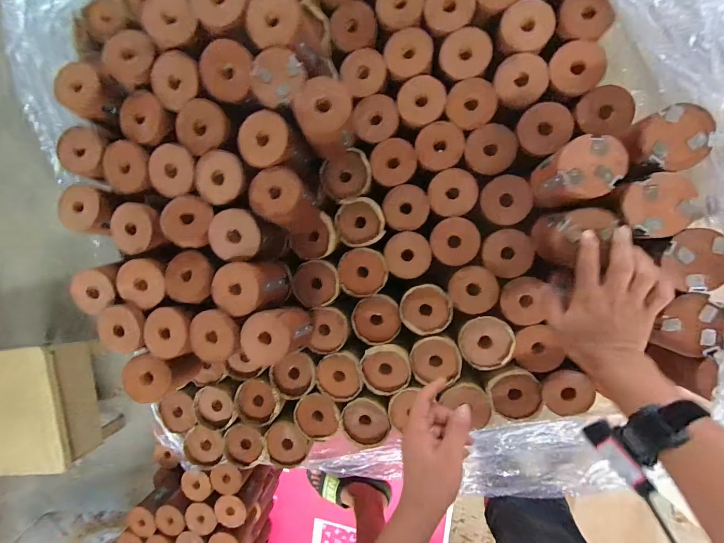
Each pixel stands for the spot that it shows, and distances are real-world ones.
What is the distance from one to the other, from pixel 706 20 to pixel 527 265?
34.7cm

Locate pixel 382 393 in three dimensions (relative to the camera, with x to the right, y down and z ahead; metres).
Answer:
(0.036, 0.209, 0.554)

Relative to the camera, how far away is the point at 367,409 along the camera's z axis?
1.855 ft

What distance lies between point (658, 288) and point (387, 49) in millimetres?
516

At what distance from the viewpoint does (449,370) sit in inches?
21.06

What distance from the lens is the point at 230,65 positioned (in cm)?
45.2

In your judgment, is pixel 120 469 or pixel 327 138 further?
pixel 120 469

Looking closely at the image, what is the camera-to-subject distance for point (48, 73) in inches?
21.30

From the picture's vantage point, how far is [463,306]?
0.528 metres

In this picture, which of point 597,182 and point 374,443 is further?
point 374,443

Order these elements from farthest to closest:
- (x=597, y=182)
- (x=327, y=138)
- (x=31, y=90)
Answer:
(x=31, y=90)
(x=327, y=138)
(x=597, y=182)

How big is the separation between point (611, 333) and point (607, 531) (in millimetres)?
890

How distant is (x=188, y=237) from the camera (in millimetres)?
508

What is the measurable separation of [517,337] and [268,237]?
1.443ft

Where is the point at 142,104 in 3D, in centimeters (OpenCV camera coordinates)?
(-33.6, -25.5, 48.6)

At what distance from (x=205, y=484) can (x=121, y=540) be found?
0.282 metres

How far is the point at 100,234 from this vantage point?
1.831 feet

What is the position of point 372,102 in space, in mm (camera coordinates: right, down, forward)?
(18, -288, 542)

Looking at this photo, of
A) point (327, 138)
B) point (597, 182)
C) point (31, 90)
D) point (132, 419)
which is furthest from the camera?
point (132, 419)

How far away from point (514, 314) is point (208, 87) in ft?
1.901

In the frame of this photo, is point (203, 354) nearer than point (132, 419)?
Yes

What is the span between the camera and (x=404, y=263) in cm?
54.7

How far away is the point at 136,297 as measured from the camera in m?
0.511
